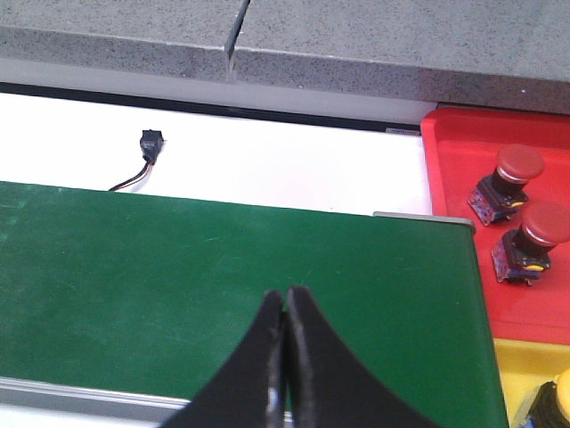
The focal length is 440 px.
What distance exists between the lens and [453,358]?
277mm

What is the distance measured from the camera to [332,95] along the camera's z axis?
47.2cm

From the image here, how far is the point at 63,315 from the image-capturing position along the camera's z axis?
0.946 feet

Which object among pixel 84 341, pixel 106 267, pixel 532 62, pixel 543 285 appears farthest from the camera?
pixel 532 62

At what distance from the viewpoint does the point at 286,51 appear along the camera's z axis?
42.8 centimetres

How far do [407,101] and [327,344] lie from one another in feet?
1.377

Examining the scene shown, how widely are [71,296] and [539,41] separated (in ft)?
1.592

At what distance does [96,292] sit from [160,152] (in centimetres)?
20.7

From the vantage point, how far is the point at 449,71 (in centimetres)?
41.8

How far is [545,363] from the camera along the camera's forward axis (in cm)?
32.7

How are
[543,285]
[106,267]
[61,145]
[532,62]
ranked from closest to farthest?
[106,267]
[543,285]
[532,62]
[61,145]

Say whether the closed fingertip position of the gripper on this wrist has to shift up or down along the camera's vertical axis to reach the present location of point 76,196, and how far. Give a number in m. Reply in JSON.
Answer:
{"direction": "up", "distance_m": 0.037}

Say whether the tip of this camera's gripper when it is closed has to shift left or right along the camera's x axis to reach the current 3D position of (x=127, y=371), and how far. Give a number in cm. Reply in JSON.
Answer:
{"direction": "left", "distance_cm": 9.7}

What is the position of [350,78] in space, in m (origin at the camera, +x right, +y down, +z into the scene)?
(0.068, -0.124, 0.438)

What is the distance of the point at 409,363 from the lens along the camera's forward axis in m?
0.275

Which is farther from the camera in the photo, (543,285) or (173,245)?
(543,285)

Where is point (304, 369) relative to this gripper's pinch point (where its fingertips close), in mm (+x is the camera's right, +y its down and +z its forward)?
(1, -3, -40)

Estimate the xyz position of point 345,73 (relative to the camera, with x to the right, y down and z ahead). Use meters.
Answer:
(0.062, -0.128, 0.434)

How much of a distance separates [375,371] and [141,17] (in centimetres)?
40.4

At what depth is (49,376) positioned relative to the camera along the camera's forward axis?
0.265 m

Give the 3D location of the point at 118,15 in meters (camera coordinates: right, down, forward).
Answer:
(-0.170, -0.195, 0.458)

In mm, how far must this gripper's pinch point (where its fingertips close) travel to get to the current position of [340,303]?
188

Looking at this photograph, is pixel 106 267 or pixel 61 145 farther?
pixel 61 145

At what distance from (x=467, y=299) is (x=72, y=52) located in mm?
435

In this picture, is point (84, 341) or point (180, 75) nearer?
point (84, 341)

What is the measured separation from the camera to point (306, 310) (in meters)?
0.100

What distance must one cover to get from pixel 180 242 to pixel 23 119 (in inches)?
11.95
